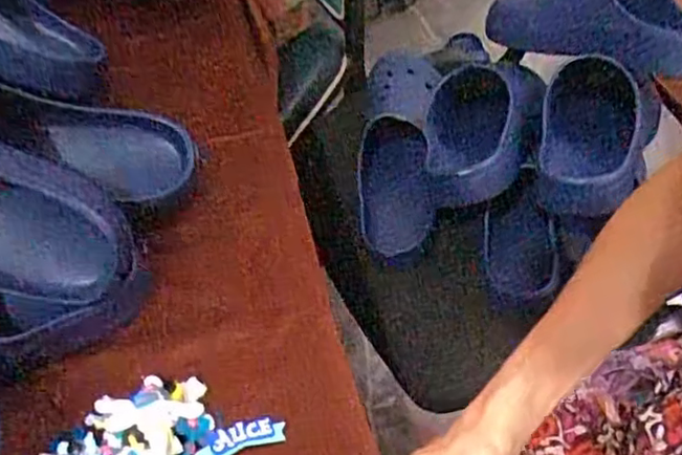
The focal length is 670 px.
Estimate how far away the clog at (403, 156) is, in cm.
81.7
